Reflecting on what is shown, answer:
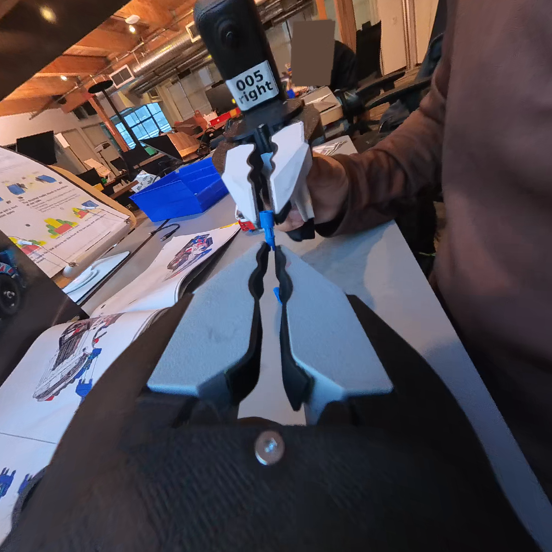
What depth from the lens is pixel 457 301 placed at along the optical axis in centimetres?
19.1

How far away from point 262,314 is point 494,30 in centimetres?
26.2

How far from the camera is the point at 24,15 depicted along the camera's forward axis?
3.256 meters

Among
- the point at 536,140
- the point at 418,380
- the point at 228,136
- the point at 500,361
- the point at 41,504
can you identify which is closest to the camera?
the point at 41,504

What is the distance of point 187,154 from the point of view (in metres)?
1.160

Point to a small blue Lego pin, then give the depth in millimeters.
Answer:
(267, 226), 141 millimeters

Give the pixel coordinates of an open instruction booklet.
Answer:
(127, 334)

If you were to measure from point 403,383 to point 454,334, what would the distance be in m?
0.152

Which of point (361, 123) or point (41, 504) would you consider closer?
point (41, 504)

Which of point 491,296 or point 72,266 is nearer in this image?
point 491,296

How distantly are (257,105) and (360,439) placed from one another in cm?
26.7

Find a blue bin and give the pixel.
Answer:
[180, 194]

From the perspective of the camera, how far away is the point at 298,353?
7.4cm

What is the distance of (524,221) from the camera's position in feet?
0.462

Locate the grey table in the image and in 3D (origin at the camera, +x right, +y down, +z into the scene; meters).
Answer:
(379, 262), at (0.110, -0.015, 0.274)

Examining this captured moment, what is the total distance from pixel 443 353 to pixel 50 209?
2.341ft

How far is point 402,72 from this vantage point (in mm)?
1279

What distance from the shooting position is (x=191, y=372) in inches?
2.68

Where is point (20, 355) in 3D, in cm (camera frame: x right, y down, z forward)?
(-34.2, 10.5, 33.5)

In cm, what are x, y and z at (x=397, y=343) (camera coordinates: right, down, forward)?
(3.6, 2.0, 7.8)

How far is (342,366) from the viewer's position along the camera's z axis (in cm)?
7.0
